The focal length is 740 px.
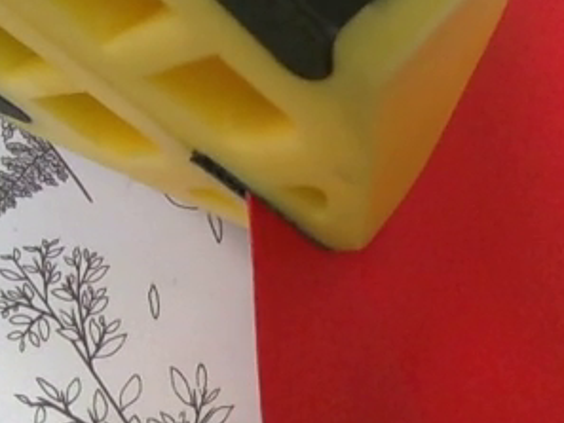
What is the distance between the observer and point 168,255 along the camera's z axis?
4.94 inches

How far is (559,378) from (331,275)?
0.178ft

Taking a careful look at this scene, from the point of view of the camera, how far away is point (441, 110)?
0.070m

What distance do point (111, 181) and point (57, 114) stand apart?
2.33 inches

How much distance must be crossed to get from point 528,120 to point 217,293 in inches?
2.50

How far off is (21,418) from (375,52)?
88 millimetres

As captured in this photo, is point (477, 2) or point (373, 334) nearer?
point (477, 2)

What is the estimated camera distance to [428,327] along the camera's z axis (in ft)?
0.361

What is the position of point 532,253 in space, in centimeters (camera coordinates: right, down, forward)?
(4.3, 0.7, 12.3)

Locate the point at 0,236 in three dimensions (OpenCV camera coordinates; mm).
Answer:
(-45, 4, 124)

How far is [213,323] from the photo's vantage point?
0.121 m

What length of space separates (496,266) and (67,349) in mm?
70

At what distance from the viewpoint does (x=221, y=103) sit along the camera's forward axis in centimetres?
6.1

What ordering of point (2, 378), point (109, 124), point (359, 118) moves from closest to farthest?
point (359, 118) → point (109, 124) → point (2, 378)

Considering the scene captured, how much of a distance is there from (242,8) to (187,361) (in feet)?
0.273

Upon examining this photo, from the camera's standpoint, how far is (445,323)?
0.370 ft

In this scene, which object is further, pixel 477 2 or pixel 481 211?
pixel 481 211

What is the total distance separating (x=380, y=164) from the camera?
61 millimetres

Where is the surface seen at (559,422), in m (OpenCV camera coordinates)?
(0.044, 0.034, 0.114)

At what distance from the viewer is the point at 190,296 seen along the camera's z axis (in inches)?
4.83

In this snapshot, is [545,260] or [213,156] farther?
[545,260]

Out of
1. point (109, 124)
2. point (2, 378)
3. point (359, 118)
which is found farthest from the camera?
point (2, 378)

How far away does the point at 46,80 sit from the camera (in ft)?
0.217
